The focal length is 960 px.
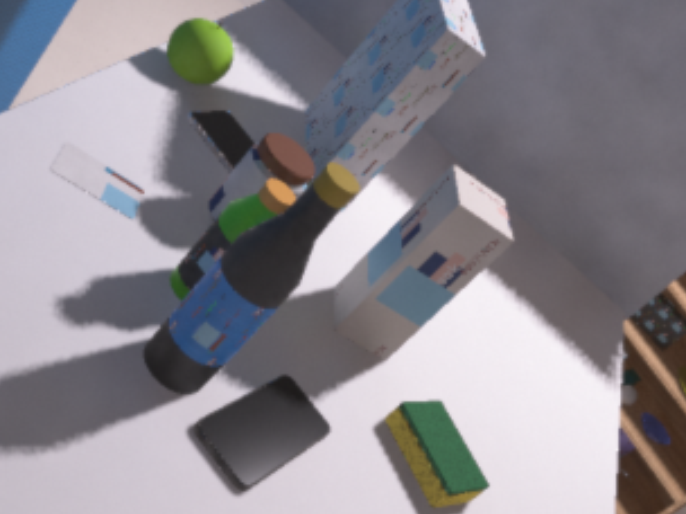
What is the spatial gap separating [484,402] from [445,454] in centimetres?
18.4

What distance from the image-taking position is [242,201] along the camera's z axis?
2.729ft

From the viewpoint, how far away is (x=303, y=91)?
134.6cm

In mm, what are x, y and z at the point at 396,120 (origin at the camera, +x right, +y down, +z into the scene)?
(61, -156, 1102)

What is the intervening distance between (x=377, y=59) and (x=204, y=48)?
0.694 feet

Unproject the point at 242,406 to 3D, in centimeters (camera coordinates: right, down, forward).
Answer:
(-8.4, 12.6, 81.1)

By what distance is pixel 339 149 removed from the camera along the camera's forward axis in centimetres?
112.8

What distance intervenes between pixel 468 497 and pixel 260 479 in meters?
0.246

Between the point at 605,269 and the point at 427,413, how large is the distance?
0.713 meters

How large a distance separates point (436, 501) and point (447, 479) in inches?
0.91

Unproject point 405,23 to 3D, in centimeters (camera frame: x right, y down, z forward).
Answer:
(7.4, -27.9, 115.1)

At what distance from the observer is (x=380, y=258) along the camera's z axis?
0.987 metres

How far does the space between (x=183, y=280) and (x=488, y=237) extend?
290 mm

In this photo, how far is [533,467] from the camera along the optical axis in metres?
1.063

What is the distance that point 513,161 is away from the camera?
5.013ft

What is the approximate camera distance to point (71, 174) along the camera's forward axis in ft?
2.908

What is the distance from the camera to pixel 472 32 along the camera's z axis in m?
1.088

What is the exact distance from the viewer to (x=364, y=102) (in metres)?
1.136
